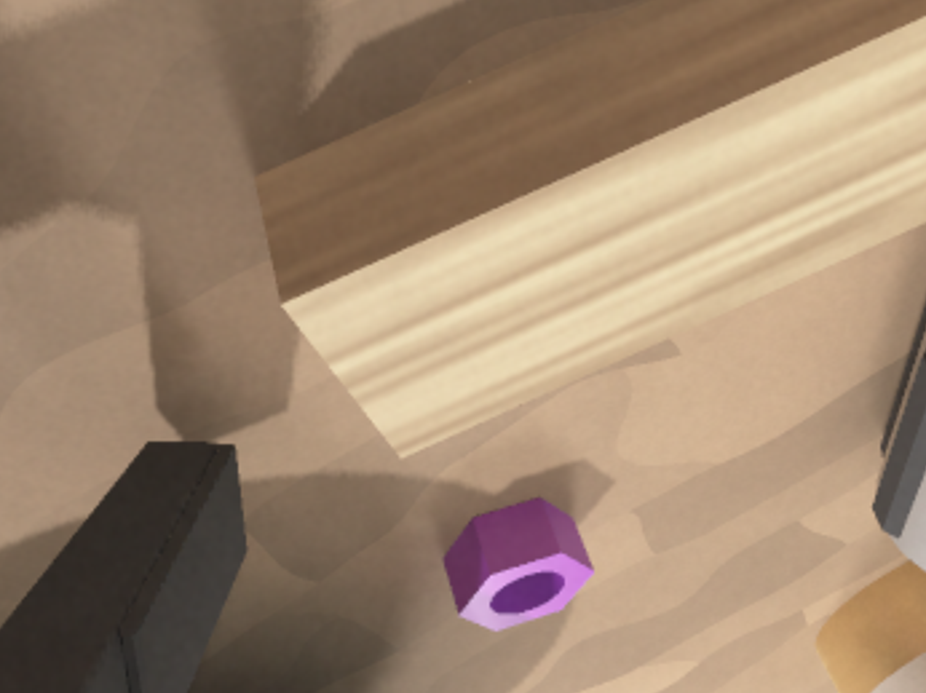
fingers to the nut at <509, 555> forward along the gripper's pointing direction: 2 centimeters.
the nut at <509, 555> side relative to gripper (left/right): Left.
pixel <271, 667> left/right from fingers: 5 centimeters left.
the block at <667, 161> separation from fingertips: 4 centimeters.
